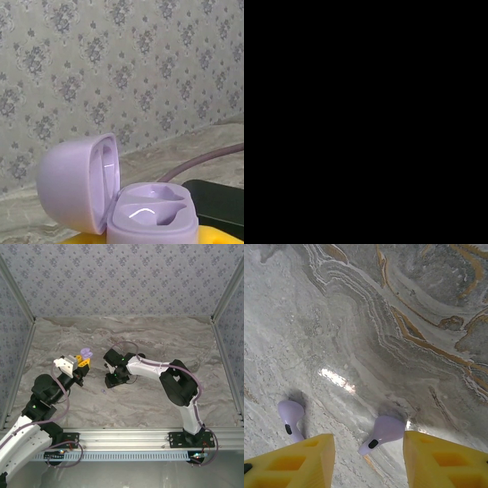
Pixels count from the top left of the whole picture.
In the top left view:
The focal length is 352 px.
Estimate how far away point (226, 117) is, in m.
0.960
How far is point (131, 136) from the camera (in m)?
0.786
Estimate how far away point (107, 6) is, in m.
0.653
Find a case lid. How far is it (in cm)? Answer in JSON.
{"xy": [79, 185], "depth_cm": 7.0}
